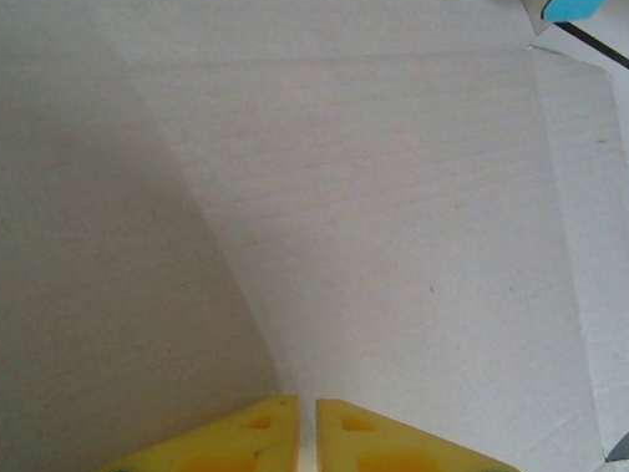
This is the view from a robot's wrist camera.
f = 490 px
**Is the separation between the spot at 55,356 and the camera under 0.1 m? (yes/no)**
Yes

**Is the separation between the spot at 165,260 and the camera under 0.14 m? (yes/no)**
Yes

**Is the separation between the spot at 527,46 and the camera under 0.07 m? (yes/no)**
No

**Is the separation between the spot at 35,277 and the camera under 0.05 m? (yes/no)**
No

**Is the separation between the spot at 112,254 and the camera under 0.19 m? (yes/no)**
Yes

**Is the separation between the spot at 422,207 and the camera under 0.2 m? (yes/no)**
Yes

